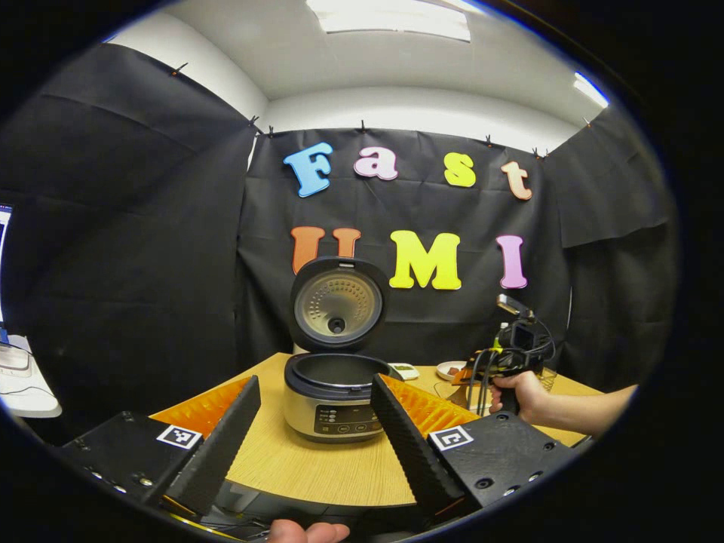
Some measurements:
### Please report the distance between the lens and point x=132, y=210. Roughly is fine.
Around 48 centimetres

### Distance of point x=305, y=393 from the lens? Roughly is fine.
Around 31 centimetres

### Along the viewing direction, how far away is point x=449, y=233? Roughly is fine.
Around 104 centimetres

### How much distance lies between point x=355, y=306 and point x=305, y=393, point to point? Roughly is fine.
Around 26 centimetres

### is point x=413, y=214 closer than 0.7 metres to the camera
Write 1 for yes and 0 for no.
0

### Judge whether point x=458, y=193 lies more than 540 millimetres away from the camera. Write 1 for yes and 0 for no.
1

